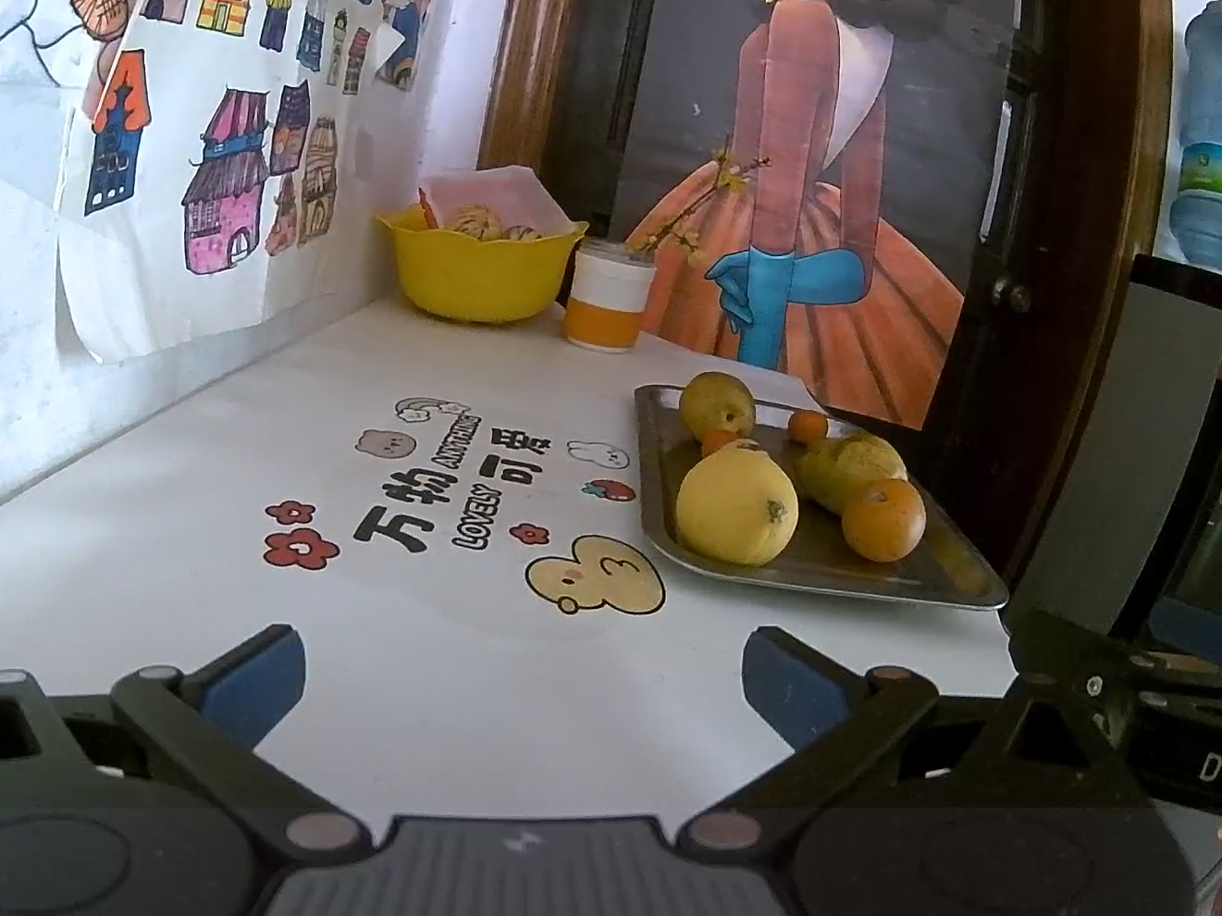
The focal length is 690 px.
Question: How far should the jaws open to grab the big yellow fruit at column 736, row 501?
Answer: 5.4 centimetres

Question: Which has the larger distance to the camera, the metal tray or the yellow bowl?
Answer: the yellow bowl

Question: Depth to the orange-and-white cup, please.
Answer: 64.6 centimetres

